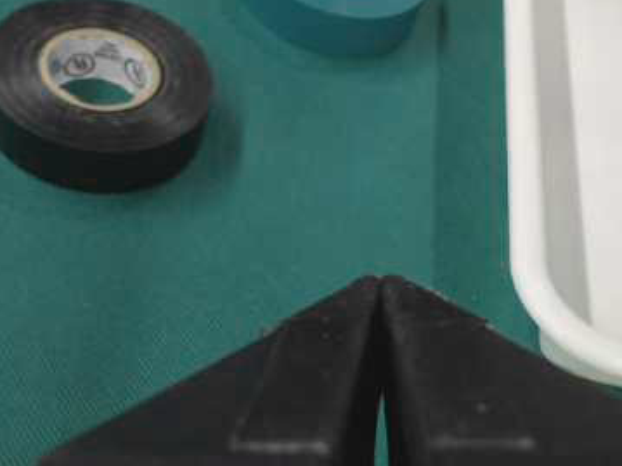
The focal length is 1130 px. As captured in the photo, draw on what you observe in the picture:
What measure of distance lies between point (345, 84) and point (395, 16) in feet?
0.104

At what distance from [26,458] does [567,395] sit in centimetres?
21.1

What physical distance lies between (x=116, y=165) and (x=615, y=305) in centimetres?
16.7

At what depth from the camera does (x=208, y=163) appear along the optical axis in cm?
36.2

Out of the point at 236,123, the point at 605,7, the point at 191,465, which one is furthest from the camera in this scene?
the point at 605,7

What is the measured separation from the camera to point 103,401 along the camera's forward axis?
29.7 cm

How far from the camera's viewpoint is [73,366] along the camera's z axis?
0.302 m

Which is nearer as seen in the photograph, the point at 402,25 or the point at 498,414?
the point at 498,414

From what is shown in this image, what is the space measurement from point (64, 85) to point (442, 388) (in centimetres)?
28.1

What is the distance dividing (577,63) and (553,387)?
0.372 metres

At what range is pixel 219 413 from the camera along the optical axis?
9.4 cm

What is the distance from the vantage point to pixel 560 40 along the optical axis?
1.497 ft

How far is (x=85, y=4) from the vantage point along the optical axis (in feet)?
1.198

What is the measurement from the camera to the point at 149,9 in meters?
0.371

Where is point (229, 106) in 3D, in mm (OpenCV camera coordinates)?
(-27, -42, 383)

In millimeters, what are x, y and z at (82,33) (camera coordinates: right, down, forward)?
(-71, -62, 357)

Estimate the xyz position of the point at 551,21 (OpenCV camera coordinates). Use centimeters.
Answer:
(9.9, -8.7, 46.3)

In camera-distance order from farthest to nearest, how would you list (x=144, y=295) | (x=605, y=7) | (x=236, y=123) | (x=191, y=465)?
(x=605, y=7)
(x=236, y=123)
(x=144, y=295)
(x=191, y=465)

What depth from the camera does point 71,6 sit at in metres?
0.363

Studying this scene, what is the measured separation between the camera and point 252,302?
330 millimetres

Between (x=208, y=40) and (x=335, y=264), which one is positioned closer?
(x=335, y=264)

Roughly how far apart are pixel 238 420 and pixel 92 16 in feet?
0.952

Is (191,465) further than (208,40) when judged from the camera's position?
No
